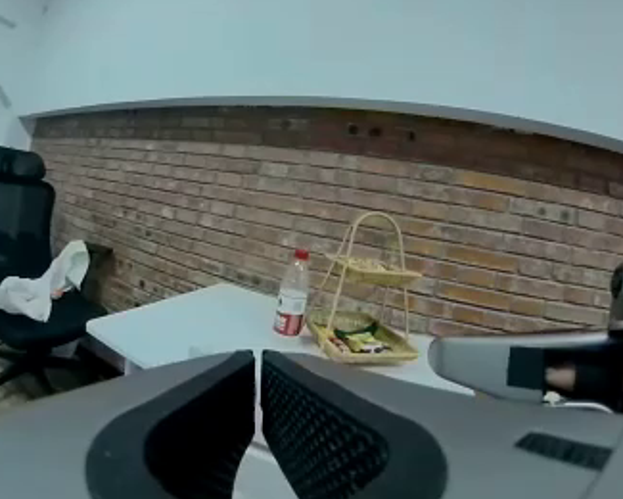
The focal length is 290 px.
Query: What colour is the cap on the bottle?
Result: Red
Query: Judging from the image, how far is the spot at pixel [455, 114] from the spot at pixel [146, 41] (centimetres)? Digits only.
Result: 130.2
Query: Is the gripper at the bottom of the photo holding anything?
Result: No, nothing can be seen held between its dark jaws.
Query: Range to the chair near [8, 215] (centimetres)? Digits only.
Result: 89.6
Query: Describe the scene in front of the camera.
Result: A pale table stands near a brick wall, with a plastic bottle and a two-tier woven basket holding small items on it. To the left is an office chair with a cloth draped over it. The gripper's jaws fill the bottom of the view, and part of another device reaches in from the right.
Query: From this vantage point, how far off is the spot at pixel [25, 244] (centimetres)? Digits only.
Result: 99.2
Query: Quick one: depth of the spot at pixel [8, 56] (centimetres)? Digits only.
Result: 110.1
